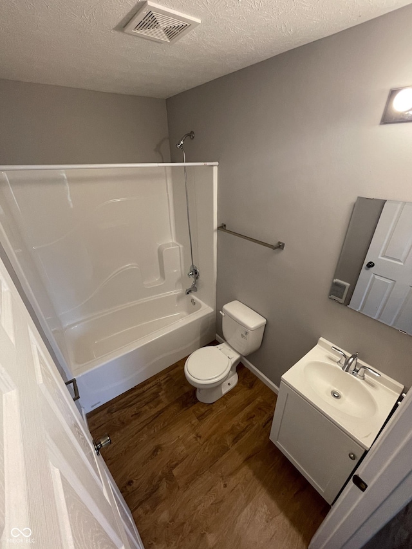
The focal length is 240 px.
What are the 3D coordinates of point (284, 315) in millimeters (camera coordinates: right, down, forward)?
(559, 290, 1694)

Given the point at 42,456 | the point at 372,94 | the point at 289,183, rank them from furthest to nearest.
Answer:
1. the point at 289,183
2. the point at 372,94
3. the point at 42,456

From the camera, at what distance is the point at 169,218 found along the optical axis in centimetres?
258

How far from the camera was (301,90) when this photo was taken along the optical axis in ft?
3.94

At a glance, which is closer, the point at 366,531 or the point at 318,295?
the point at 366,531

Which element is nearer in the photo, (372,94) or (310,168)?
(372,94)

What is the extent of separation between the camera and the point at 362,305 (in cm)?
124

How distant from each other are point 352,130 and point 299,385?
128 centimetres

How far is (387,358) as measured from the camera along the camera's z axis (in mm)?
1223

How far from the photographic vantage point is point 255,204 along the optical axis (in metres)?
1.63

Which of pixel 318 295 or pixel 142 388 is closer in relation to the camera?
pixel 318 295

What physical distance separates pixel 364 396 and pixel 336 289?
0.58 metres

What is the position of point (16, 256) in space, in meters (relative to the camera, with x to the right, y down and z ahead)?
(-1.15, -0.11, 1.43)

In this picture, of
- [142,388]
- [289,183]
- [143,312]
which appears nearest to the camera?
[289,183]

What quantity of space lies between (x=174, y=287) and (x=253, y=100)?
75.0 inches

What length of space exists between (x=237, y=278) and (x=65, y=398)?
1463 millimetres

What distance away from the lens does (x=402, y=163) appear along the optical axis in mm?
971

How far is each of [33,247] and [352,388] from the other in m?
2.47

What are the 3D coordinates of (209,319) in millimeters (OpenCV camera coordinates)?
(35, 450, 2369)

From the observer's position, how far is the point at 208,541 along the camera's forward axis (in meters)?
1.27

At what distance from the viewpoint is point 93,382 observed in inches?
70.5

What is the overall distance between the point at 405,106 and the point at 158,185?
1946 millimetres

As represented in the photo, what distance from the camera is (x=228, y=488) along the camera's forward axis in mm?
1450
